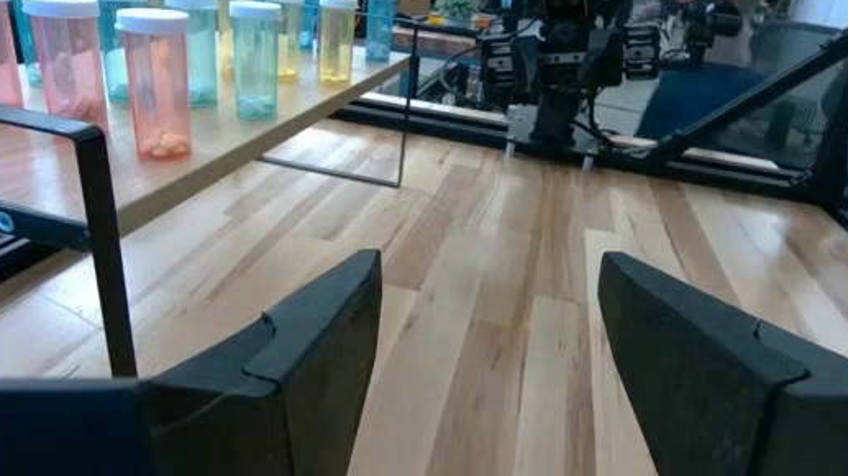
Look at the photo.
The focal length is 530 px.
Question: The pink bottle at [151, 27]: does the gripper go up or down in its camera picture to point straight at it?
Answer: Direction: up.

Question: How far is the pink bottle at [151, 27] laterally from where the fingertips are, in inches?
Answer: Maybe 5.0 inches left.

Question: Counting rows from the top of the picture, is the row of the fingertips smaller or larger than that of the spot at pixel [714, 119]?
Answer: The row number is larger for the fingertips.

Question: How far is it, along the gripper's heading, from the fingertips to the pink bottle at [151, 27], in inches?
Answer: 4.6 inches ahead.

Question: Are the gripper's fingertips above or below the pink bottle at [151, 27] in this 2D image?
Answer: The gripper's fingertips appear below the pink bottle at [151, 27] in the 2D image.

